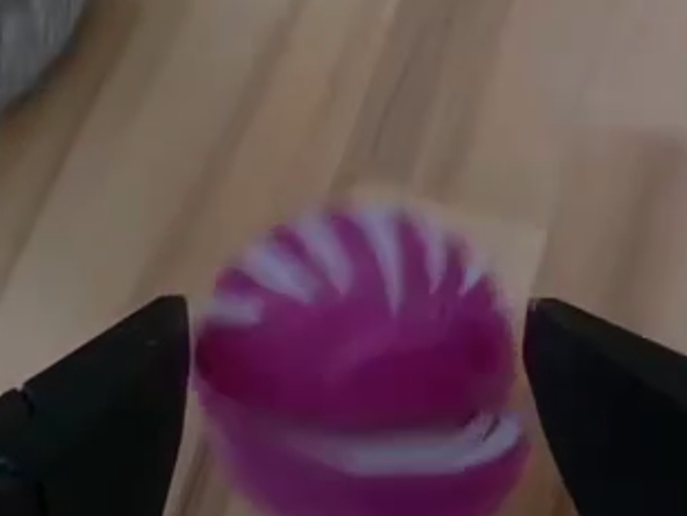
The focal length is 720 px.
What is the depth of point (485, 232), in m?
0.146
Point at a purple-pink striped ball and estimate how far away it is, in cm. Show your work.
Position in the image: (359, 379)
Edges: (199, 392), (516, 372)
Apparent size = √((516 - 199)² + (392 - 372)²) = 318 px
Physical size ≈ 4.8 cm
Depth = focal length × physical size / apparent size = 720 × 4.8 / 318 = 10.9 cm
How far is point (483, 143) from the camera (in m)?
0.153
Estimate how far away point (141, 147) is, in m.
0.172
